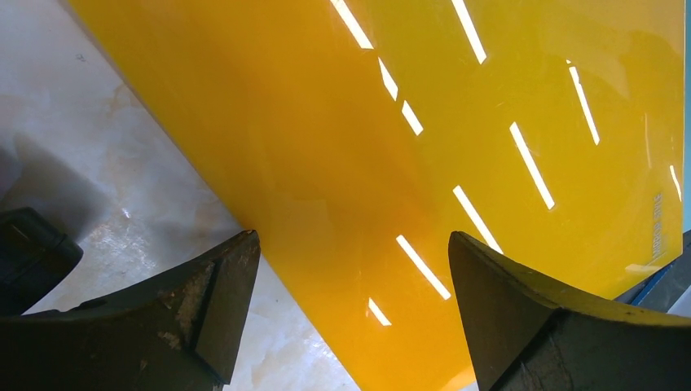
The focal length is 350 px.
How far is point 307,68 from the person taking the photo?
0.432 feet

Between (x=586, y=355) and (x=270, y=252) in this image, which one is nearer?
(x=586, y=355)

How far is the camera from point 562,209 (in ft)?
0.66

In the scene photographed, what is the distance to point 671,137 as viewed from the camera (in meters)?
0.21

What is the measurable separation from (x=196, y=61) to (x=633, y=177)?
242mm

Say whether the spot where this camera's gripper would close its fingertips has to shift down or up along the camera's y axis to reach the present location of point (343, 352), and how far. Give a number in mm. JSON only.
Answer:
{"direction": "down", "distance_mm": 67}

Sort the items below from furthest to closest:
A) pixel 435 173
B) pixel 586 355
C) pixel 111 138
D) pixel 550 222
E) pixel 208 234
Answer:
pixel 550 222, pixel 435 173, pixel 208 234, pixel 111 138, pixel 586 355

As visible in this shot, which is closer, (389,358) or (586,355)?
(586,355)

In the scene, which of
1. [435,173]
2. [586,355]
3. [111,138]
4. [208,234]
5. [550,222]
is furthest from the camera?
[550,222]

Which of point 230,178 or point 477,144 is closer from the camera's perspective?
point 230,178

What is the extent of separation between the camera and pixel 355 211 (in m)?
0.16

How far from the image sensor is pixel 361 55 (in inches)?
5.35

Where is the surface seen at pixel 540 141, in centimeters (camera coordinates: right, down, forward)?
(9.7, -2.8, 17.9)

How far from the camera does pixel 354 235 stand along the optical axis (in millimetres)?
167

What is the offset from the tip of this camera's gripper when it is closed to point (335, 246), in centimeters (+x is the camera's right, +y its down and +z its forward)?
(-0.8, 0.5, 1.7)

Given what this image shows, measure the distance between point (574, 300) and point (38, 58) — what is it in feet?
0.53

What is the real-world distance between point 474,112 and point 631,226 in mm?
151

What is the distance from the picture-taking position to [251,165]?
139 mm

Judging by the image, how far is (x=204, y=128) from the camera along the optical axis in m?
0.13

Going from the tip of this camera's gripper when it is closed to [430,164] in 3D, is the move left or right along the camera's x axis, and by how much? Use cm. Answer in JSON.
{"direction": "right", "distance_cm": 3.7}

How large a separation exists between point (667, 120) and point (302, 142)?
214mm

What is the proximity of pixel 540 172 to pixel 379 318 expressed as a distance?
118mm

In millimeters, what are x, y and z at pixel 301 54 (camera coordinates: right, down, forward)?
(-19, -52, 129)

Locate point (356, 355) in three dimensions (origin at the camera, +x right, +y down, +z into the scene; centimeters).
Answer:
(0.3, 9.0, 19.8)

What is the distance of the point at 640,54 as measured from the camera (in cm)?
18.0

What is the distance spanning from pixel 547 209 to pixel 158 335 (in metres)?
0.20

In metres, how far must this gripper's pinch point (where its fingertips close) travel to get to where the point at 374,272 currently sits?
0.04
